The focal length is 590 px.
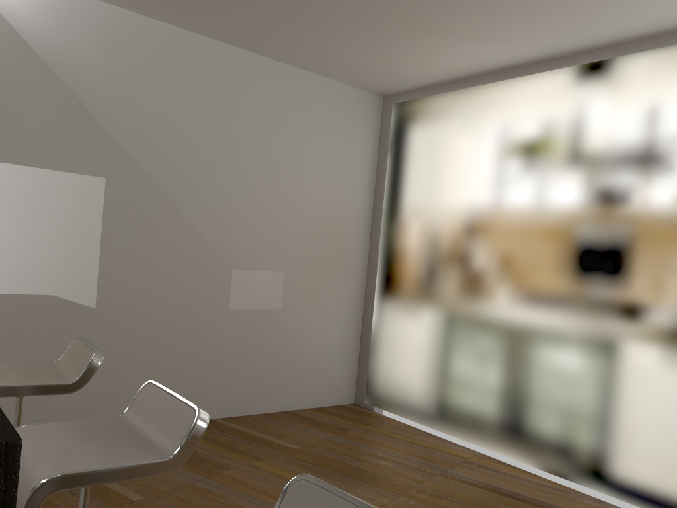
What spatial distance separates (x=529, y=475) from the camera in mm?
3774

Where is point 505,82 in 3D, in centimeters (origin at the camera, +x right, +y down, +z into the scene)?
(120, -123, 421)

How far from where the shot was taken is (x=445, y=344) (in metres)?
4.44

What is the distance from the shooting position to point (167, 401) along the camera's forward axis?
166cm

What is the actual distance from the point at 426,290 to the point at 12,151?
3.00 meters

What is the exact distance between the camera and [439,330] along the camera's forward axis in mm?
4505

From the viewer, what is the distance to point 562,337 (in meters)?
3.72

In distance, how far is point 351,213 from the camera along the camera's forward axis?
5085 millimetres

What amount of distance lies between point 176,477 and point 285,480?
0.60 meters

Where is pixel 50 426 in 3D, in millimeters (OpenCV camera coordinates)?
(-793, 476, 1615)

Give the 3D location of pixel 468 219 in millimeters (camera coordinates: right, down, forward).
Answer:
(968, -254, 4371)

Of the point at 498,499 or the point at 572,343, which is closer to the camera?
the point at 498,499

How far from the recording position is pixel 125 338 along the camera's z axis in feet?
12.8

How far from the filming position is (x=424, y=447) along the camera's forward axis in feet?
13.6

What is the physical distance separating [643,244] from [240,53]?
9.91 ft

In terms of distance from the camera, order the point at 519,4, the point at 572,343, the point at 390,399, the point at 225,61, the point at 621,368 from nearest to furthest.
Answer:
the point at 519,4 < the point at 621,368 < the point at 572,343 < the point at 225,61 < the point at 390,399

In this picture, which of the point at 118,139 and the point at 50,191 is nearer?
the point at 50,191

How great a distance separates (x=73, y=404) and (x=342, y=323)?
2.22m

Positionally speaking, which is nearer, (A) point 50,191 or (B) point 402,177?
(A) point 50,191

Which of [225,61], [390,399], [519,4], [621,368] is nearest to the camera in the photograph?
[519,4]

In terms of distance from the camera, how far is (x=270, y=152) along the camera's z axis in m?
4.54

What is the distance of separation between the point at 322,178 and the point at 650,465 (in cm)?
305

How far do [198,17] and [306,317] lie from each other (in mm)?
2392
